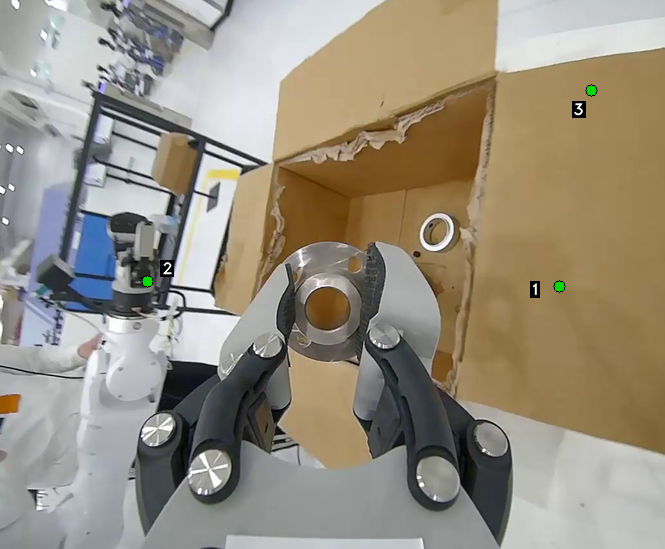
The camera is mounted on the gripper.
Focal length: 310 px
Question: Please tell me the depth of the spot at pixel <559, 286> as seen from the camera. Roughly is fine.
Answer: 176 millimeters

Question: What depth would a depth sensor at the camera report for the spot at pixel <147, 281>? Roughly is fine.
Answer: 442 millimeters

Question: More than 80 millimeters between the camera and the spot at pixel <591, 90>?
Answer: yes

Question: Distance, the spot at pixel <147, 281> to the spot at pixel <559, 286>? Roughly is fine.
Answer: 483 millimeters

